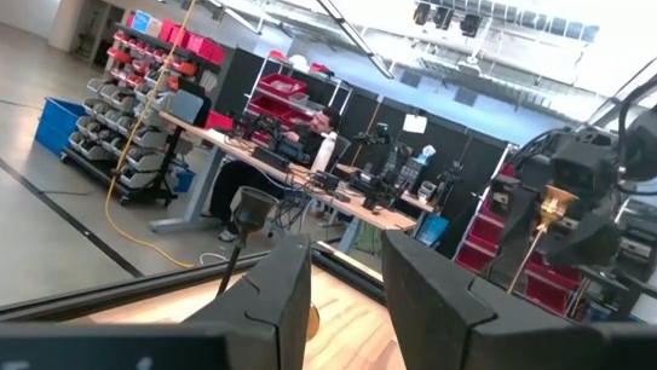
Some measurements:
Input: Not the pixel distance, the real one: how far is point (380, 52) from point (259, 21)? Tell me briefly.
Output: The distance is about 1.74 m.
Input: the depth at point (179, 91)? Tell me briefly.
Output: It's 2.72 m away.
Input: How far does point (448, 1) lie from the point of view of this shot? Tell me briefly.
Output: I'd say 3.88 m.
